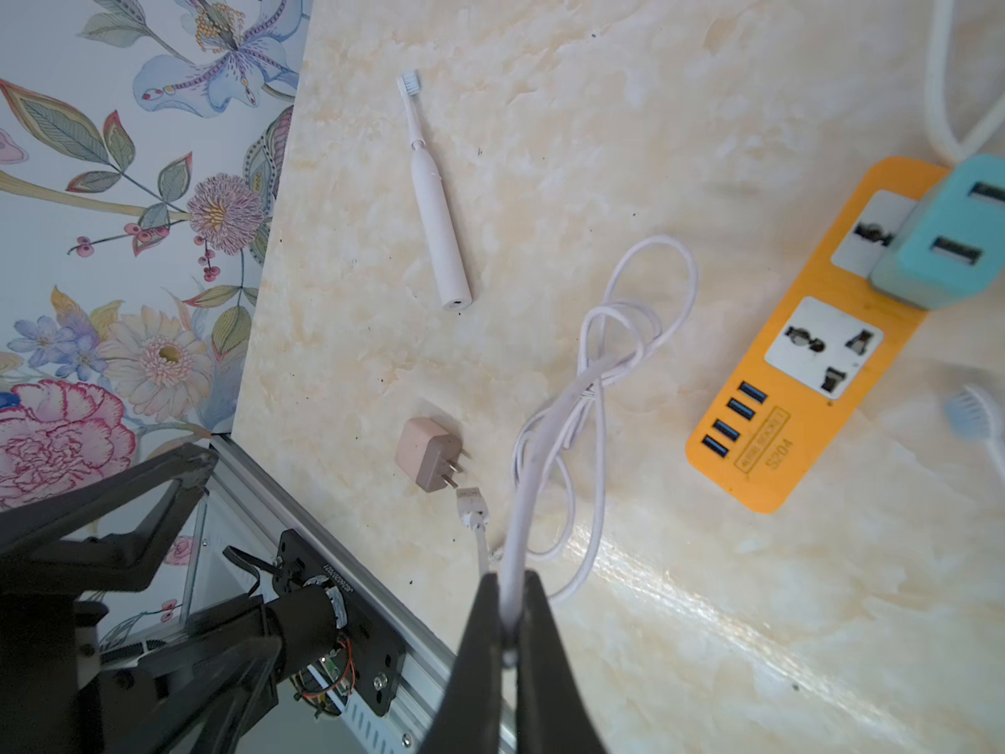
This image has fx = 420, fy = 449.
Q1. The small grey-brown two-prong plug at <428, 448> width, in cm? Tell me briefly.
A1. My estimate is 5.1 centimeters.

Q2. Which is nearer in depth, the small grey-brown two-prong plug at <428, 448> or the teal adapter at <972, 221>? Tell me briefly.
A2. The teal adapter is nearer.

Q3. From the camera, how far is the orange power strip at <833, 336>, in cm? Tell me briefly.
A3. I'd say 19.1 centimeters.

